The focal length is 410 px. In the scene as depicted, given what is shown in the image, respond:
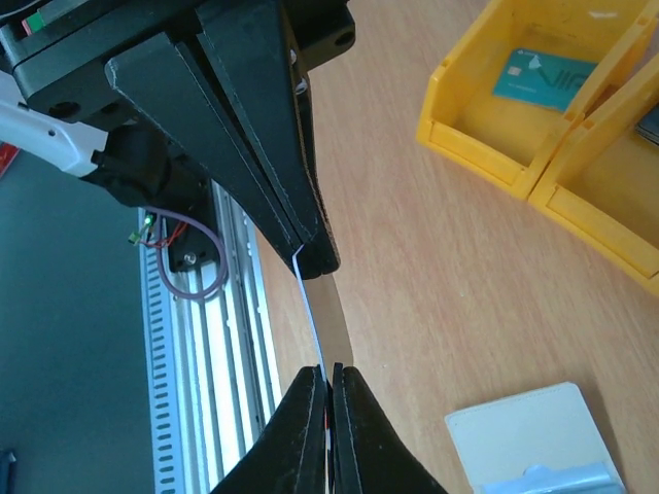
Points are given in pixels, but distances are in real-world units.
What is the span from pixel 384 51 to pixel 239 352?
384 mm

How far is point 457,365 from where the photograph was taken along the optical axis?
1.174ft

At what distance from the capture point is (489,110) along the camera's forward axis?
405 mm

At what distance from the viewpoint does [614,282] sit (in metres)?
0.329

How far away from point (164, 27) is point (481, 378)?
0.348 metres

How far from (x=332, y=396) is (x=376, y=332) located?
0.317 metres

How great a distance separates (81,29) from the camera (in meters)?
0.099

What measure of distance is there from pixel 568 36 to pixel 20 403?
0.797 meters

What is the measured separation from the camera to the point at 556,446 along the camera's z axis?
1.003 ft

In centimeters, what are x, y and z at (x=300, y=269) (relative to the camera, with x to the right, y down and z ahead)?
(-0.8, 0.7, 12.1)

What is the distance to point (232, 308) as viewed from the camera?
0.463 meters

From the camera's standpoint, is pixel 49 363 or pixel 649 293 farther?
pixel 49 363

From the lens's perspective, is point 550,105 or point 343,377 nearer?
point 343,377

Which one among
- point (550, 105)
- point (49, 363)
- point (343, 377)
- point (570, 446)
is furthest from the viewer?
point (49, 363)

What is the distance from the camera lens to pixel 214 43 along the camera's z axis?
0.316 ft

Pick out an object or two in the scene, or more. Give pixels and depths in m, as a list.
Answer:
- yellow bin (484, 156): 0.356 m
- teal card (543, 78): 0.390 m

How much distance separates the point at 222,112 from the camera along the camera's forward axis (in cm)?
10.4

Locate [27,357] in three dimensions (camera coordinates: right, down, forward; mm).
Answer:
(-427, 162, 571)
